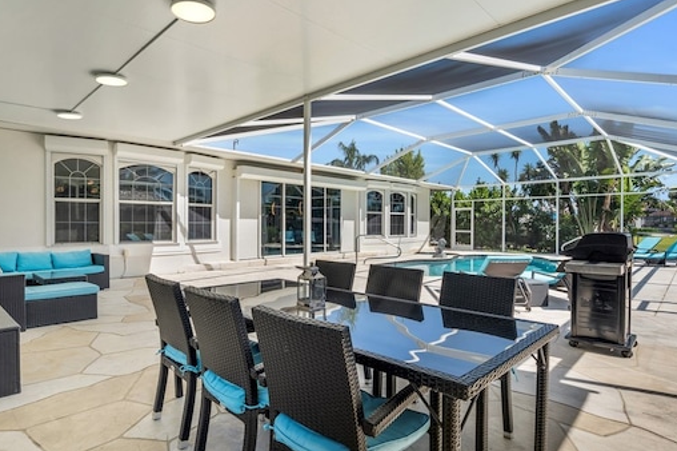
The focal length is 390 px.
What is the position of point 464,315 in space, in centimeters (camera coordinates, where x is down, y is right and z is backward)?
(57, 79, -249)

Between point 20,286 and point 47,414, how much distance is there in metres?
2.39

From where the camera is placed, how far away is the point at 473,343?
192 centimetres

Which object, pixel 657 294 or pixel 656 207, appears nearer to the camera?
pixel 657 294

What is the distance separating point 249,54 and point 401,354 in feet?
10.3

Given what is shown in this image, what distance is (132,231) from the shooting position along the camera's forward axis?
833 cm

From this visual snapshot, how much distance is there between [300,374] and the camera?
1.48 meters

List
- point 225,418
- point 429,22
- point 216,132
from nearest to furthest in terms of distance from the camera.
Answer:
point 225,418 < point 429,22 < point 216,132

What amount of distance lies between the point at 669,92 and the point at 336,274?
5.36 metres

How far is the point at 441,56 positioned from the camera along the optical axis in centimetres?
367

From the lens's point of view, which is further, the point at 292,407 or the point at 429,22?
the point at 429,22

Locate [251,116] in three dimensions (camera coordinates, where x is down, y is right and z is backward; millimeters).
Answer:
(-1689, -1371, -5994)

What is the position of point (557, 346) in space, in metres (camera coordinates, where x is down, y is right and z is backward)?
(1.29, 2.33, -4.23)

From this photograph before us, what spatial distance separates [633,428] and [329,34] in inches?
141

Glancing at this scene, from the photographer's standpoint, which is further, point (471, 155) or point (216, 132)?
point (471, 155)

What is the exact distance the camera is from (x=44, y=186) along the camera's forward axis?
23.5 ft

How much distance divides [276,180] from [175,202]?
115 inches

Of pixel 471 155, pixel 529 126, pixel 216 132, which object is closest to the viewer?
pixel 216 132

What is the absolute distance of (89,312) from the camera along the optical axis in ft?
16.1

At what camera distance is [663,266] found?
37.4ft

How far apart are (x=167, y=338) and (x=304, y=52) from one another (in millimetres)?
2766

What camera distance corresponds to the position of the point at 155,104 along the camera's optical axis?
5.42 m

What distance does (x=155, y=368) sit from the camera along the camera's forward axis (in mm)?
3372
